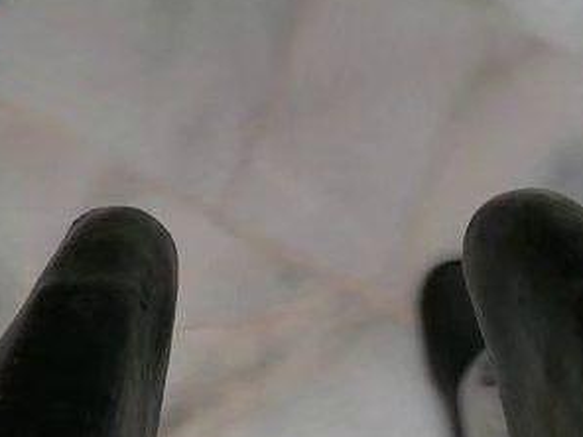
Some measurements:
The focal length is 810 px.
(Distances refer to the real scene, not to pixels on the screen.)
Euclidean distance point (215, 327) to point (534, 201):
57.7 centimetres.
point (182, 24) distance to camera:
66.6 centimetres.
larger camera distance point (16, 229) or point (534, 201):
Point (16, 229).
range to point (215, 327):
66.4 centimetres.
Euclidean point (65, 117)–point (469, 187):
34.0 centimetres.
